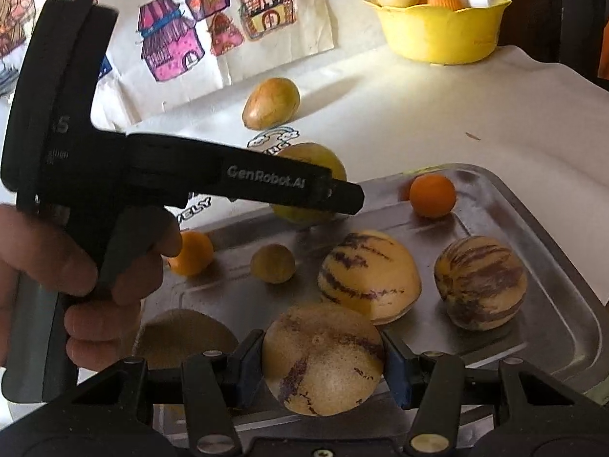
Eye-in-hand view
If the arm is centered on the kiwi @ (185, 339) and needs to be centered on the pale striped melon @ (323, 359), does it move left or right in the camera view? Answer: right
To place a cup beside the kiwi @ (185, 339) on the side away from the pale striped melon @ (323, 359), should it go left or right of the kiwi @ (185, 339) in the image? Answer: left
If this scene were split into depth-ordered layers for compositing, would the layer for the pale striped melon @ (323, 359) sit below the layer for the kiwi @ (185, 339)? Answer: no
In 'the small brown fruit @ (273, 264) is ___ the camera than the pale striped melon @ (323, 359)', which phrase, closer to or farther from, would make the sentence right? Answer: farther from
